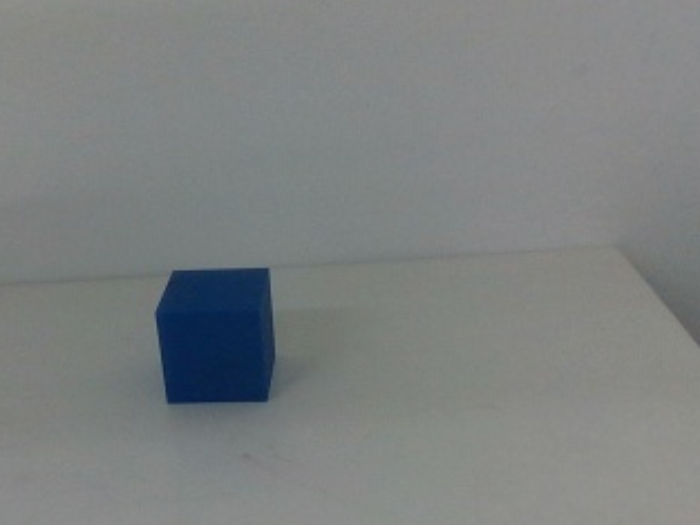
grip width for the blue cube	53 mm
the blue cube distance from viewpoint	466 mm
